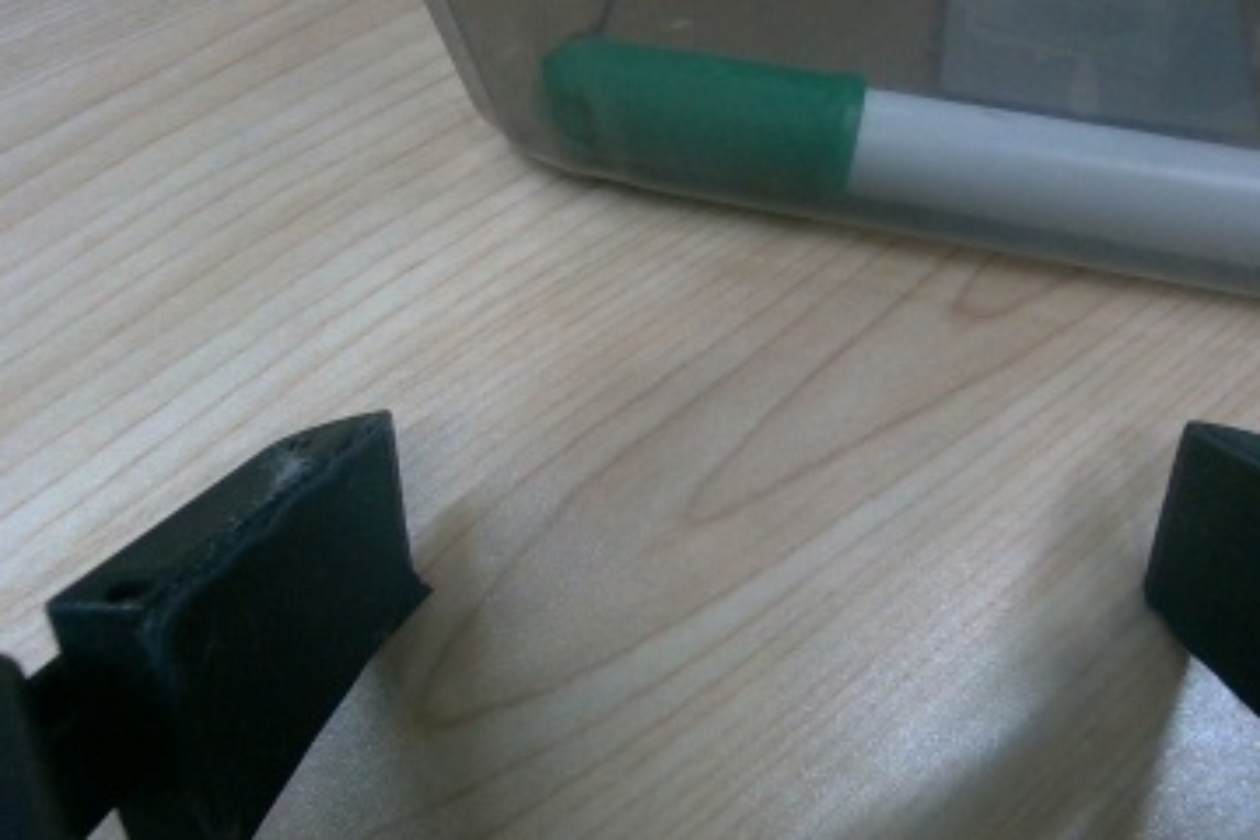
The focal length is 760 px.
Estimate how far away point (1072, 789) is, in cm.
9.0
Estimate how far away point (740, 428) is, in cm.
10.8
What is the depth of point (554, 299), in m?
0.116
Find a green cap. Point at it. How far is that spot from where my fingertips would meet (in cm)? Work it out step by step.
Where the fingertips would meet: at (772, 470), depth ≈ 11.4 cm
Green cap: at (684, 117), depth ≈ 10.3 cm
Forward = object depth - fingertip depth = 10.3 - 11.4 = -1.1 cm
Right of the fingertips ≈ -1.3 cm
Down from the fingertips ≈ -4.9 cm
Distance = √(forward² + right² + down²) = √((-1.1)² + (-1.3)² + (-4.9)²) = 5.2 cm
